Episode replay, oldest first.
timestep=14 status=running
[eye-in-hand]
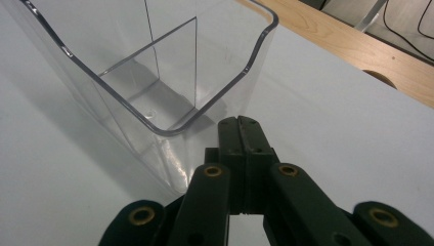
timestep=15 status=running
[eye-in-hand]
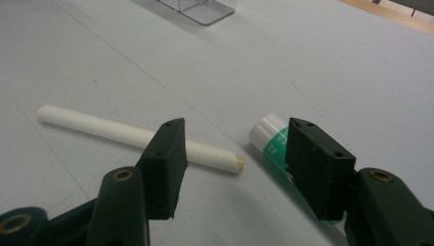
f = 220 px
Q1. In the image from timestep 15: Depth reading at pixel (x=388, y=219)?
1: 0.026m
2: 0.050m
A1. 2: 0.050m

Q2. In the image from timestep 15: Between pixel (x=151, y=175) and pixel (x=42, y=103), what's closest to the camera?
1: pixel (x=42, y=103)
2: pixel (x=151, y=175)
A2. 2: pixel (x=151, y=175)

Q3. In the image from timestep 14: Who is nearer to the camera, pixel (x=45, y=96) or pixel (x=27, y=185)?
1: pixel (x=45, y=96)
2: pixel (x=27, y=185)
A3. 2: pixel (x=27, y=185)

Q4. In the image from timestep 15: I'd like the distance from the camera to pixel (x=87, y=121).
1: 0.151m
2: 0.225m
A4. 1: 0.151m

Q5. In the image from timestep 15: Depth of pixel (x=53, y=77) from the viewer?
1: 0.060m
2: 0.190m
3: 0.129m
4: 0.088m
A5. 2: 0.190m

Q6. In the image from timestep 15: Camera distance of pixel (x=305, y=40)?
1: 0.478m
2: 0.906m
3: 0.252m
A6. 3: 0.252m

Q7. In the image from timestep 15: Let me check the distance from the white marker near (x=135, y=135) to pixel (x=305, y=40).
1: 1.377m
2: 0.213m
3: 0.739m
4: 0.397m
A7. 2: 0.213m

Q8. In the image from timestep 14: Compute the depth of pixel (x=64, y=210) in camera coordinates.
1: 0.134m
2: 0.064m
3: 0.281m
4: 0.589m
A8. 1: 0.134m

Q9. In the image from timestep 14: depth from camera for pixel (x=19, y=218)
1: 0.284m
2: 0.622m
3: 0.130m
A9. 3: 0.130m

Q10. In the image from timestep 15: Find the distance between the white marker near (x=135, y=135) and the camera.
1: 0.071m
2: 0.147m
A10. 2: 0.147m

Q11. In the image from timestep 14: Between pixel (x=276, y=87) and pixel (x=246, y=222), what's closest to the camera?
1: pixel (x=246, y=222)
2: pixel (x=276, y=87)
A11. 1: pixel (x=246, y=222)

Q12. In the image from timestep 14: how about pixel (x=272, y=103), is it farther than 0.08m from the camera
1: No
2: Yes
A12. 2: Yes

